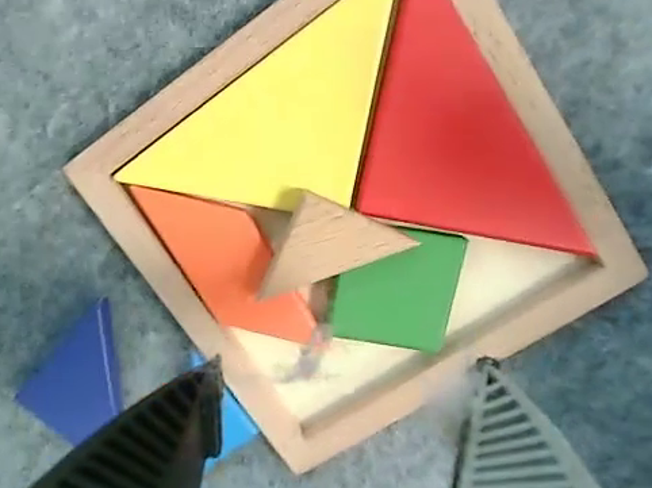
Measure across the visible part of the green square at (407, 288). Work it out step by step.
Physical size ≈ 3.4 cm
Endpoints: (337, 276), (453, 296)
Size in pixels = sqrt((453 - 337)^2 + (296 - 276)^2) = 118 px
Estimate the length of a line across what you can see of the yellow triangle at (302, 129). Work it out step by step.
Physical size ≈ 4.3 cm
Endpoints: (254, 67), (352, 194)
Size in pixels = sqrt((352 - 254)^2 + (194 - 67)^2) = 160 px
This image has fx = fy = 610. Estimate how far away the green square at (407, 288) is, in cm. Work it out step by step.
Depth = focal length * physical size / size in pixels = 610 * 3.4 / 118 = 17.6 cm
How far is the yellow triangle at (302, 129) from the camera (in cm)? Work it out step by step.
Depth = focal length * physical size / size in pixels = 610 * 4.3 / 160 = 16.4 cm
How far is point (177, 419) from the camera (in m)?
0.111
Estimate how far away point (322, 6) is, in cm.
15.8
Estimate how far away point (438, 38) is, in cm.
15.7
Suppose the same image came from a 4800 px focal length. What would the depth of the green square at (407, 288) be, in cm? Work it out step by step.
Depth = focal length * physical size / size in pixels = 4800 * 3.4 / 118 = 138.3 cm
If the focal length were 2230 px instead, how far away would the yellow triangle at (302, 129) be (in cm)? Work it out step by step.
Depth = focal length * physical size / size in pixels = 2230 * 4.3 / 160 = 59.9 cm
